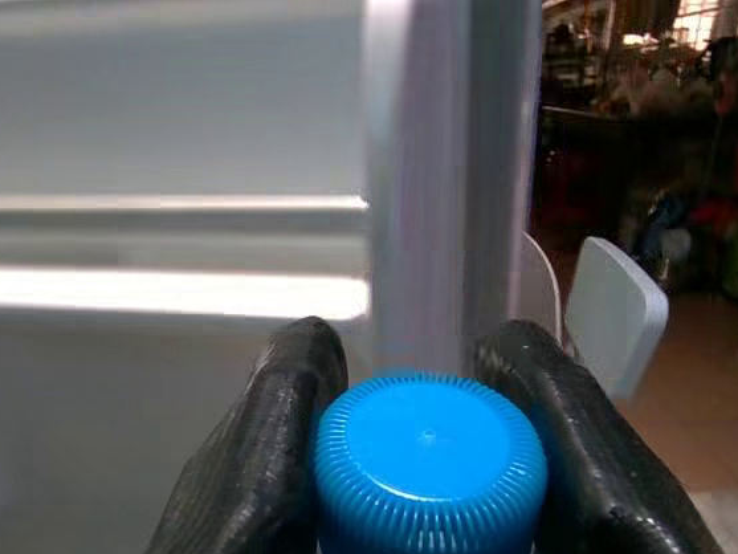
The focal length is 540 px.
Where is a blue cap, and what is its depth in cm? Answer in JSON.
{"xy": [429, 465], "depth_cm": 6.5}
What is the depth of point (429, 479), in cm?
6.3
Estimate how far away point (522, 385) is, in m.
0.078
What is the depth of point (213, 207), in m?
0.222
